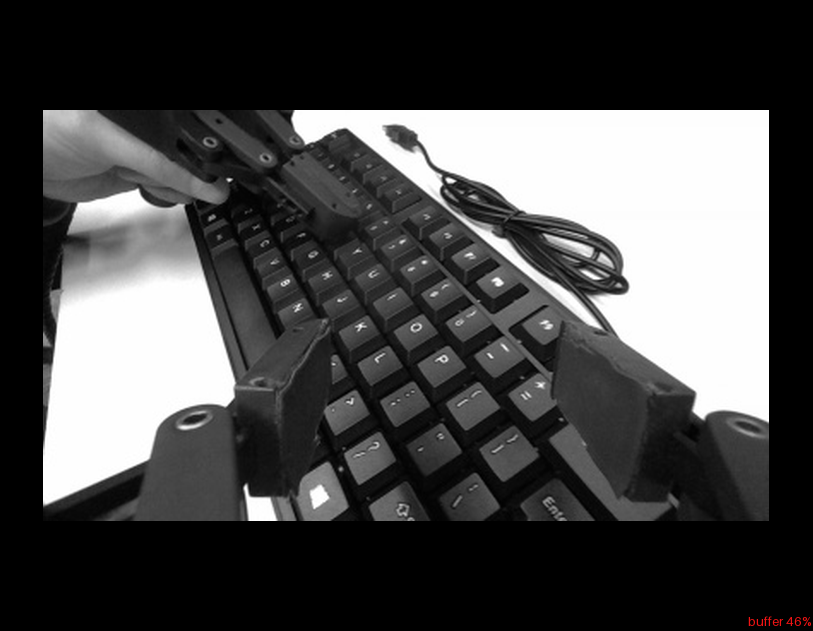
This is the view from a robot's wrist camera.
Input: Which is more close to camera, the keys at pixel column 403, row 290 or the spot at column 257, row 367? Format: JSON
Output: {"result": "spot at column 257, row 367"}
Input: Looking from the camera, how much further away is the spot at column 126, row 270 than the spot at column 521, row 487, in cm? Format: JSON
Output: {"result_cm": 13.3}
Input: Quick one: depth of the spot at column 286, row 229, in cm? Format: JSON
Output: {"result_cm": 20.9}
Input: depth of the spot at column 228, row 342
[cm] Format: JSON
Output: {"result_cm": 17.2}
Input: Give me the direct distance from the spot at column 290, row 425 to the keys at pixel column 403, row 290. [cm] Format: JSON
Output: {"result_cm": 11.0}
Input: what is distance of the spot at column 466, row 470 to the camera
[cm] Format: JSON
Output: {"result_cm": 11.7}
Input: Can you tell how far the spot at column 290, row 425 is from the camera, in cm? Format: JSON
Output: {"result_cm": 6.7}
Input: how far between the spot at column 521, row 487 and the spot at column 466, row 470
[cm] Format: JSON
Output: {"result_cm": 1.7}
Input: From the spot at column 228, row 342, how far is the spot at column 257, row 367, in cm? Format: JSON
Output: {"result_cm": 11.6}
